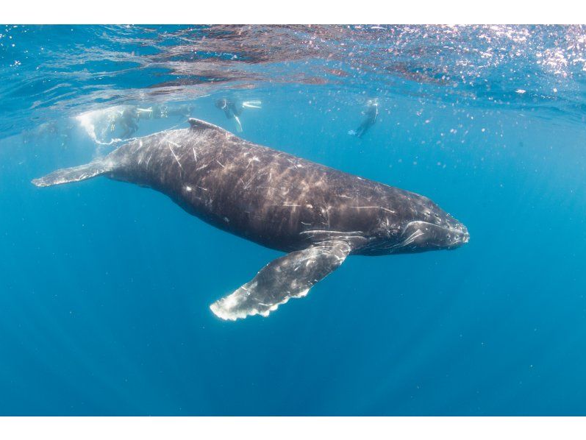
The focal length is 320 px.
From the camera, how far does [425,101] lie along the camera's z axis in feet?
114

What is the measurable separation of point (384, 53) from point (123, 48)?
1344 cm

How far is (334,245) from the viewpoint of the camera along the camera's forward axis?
292 inches

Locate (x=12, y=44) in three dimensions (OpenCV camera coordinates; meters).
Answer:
(-10.63, -6.66, 12.18)

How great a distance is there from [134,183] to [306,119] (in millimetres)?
65711

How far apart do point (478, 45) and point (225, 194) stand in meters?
15.9

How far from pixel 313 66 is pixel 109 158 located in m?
15.1

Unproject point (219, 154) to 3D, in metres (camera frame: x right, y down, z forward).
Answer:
(-1.92, -1.70, 8.36)

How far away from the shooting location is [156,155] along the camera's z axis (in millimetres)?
9559

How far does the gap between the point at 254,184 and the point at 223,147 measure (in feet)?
5.34

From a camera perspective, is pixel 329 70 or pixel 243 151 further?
pixel 329 70

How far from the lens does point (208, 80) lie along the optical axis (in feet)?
74.1

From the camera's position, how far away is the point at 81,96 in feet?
71.2

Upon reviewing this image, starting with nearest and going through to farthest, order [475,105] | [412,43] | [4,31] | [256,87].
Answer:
[4,31] → [412,43] → [256,87] → [475,105]

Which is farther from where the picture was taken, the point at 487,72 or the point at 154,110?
the point at 154,110

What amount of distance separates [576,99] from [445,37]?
16.1m

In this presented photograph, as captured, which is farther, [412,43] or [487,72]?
[487,72]

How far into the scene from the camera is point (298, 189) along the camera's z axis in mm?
7691

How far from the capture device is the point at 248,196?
7.67 metres

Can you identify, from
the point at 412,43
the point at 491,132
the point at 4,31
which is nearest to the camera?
the point at 4,31

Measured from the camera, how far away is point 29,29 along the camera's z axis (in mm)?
11126

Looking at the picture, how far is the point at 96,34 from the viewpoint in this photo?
12.5m

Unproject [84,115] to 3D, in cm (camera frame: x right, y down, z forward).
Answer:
(-1858, -936, 2864)
